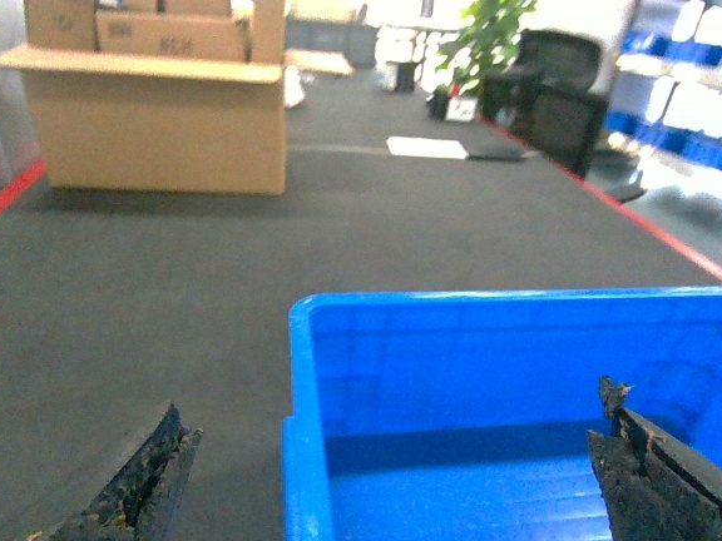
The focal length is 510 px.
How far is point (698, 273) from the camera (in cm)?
89.2
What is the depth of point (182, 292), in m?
0.70
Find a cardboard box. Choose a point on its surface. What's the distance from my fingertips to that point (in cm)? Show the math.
Where the fingertips would meet: pixel (399, 426), depth ~ 10.0 cm
Cardboard box: pixel (58, 24), depth ~ 86.0 cm
Ahead = object depth - fingertip depth = 86.0 - 10.0 = 76.0 cm
Right of the fingertips ~ -51.5 cm
Down from the fingertips ~ -51.6 cm
Distance = sqrt(ahead**2 + right**2 + down**2) = sqrt(76.0**2 + (-51.5)**2 + (-51.6)**2) = 105.3 cm
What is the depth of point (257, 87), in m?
0.91
